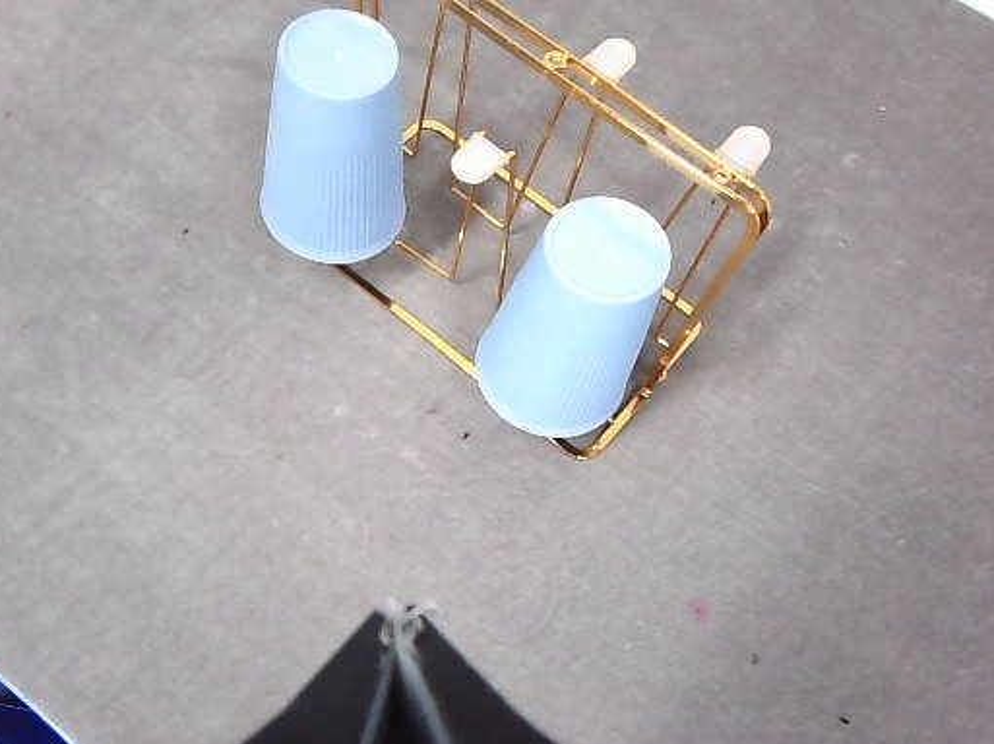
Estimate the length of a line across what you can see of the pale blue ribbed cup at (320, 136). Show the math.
Real size ≈ 6.4 cm
Edge pixels: (268, 136), (400, 136)
Size in pixels = 400 - 268 = 132 px
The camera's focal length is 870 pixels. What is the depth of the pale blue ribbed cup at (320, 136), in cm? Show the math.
Distance = focal length × real size / size in pixels = 870 × 6.4 / 132 = 42.2 cm
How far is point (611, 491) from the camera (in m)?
0.50
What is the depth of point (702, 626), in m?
0.47
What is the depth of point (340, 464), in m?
0.49
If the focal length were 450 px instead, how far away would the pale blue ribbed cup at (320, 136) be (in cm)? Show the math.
Distance = focal length × real size / size in pixels = 450 × 6.4 / 132 = 21.8 cm
